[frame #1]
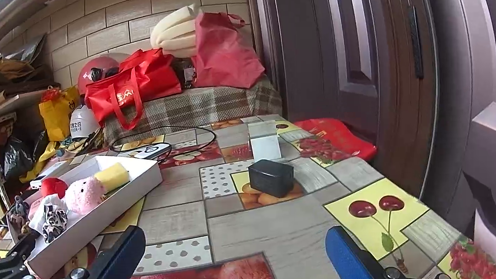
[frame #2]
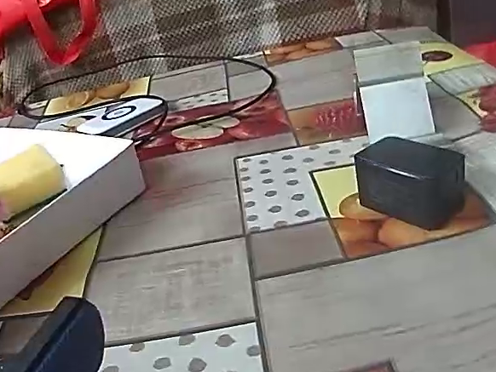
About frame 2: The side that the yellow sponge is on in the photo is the left.
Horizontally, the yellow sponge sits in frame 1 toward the left.
